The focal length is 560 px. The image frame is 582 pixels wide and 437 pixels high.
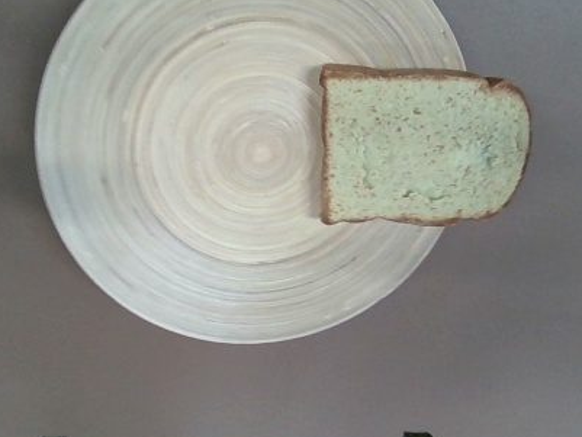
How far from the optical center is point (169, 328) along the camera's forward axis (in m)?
0.428

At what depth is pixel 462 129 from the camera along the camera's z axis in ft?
1.261

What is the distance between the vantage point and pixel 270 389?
1.706ft

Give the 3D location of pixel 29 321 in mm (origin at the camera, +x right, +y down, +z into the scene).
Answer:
(-209, 82, 441)

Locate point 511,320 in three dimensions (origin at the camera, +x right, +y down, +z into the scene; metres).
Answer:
(0.211, 0.098, 0.542)

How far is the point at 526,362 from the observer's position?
22.44 inches

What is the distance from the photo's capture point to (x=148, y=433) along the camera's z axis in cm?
51.2

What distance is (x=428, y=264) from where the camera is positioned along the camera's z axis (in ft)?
1.635

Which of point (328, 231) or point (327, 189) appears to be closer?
point (327, 189)

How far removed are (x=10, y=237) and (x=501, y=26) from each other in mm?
396

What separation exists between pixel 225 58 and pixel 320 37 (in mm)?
65

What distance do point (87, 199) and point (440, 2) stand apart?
0.285 meters

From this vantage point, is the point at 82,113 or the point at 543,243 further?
the point at 543,243

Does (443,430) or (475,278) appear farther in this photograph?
(443,430)

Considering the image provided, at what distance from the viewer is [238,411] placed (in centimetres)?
52.3

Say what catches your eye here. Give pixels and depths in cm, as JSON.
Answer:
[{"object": "bread", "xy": [421, 147], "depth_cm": 39.3}, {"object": "plate", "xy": [243, 140], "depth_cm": 40.9}]

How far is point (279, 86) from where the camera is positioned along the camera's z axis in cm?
39.7

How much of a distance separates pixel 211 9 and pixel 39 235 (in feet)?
0.684
